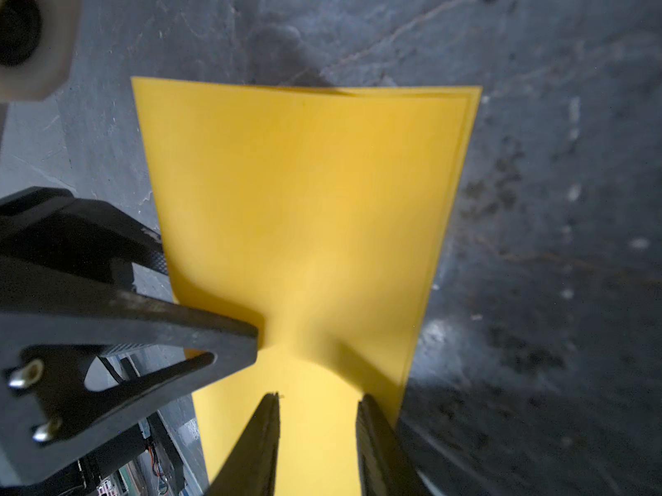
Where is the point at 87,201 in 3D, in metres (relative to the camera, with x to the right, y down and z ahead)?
(-0.101, -0.018, 0.111)

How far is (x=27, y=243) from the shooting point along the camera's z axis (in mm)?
86

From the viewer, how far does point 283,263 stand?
0.312 ft

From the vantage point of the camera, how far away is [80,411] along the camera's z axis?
8.8 centimetres

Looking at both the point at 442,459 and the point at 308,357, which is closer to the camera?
the point at 442,459

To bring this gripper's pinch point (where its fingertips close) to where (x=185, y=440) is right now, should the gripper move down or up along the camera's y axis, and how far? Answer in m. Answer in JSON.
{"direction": "down", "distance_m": 0.134}

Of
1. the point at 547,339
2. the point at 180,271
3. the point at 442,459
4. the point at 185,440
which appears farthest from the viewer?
the point at 185,440

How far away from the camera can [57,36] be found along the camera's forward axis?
0.238ft

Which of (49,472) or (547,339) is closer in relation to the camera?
(547,339)

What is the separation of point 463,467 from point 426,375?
2.5cm

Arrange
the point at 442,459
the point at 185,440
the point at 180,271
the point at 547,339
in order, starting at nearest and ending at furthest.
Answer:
the point at 547,339, the point at 442,459, the point at 180,271, the point at 185,440

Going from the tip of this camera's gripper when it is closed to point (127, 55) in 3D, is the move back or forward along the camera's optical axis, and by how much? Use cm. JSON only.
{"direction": "forward", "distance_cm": 7.2}

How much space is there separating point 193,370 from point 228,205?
5.5 cm

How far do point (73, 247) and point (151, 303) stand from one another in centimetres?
5.2

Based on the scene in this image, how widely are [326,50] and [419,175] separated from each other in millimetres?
42

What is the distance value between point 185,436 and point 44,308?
278 millimetres

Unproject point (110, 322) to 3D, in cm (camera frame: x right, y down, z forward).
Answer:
(-6.1, 1.9, 7.5)

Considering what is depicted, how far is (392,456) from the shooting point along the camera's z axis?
66mm

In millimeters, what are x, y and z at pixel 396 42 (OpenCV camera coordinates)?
(15, -44, 64)

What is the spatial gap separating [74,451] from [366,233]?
112mm

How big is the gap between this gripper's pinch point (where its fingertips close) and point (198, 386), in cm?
4.3

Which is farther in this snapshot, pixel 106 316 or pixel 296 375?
pixel 296 375

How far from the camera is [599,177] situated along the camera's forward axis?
49 mm

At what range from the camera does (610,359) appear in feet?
0.173

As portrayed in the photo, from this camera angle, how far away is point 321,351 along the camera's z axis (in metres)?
0.098

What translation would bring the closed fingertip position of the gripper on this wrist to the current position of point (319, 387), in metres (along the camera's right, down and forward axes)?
(0.001, -0.002, 0.009)

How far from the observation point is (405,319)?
3.07 inches
